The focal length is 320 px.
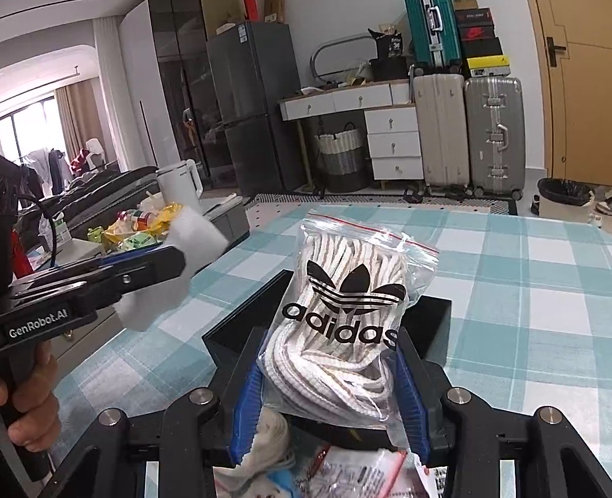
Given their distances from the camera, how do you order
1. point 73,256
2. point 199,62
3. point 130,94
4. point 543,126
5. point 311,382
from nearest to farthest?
point 311,382 → point 73,256 → point 543,126 → point 199,62 → point 130,94

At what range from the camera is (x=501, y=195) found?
1.622 m

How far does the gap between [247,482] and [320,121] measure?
250.2 centimetres

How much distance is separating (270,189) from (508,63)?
1966mm

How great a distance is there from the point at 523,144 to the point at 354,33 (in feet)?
4.778

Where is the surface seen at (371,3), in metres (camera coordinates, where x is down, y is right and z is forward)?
(-1.799, 0.434, 1.789)

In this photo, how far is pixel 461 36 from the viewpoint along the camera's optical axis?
1.424m

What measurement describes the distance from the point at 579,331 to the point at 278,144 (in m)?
2.308

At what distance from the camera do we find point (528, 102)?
5.288ft

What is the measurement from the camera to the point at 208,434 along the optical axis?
6.7cm

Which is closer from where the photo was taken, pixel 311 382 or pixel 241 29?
pixel 311 382

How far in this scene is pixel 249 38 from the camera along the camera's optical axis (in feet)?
6.362

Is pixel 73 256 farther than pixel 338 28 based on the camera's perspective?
No

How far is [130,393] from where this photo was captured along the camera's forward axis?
297 millimetres

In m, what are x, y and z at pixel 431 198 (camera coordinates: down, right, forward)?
(-0.315, 0.767, 1.832)

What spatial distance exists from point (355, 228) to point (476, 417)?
0.318ft

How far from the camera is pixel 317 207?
724 mm

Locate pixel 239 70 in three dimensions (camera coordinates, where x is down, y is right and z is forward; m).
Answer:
(-1.365, -0.528, 2.139)

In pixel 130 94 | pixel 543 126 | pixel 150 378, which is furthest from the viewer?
pixel 130 94

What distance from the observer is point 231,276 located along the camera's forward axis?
50.6 cm

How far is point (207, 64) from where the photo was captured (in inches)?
91.22

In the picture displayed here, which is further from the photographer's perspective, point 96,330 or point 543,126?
point 543,126

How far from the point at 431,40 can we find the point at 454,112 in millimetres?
458
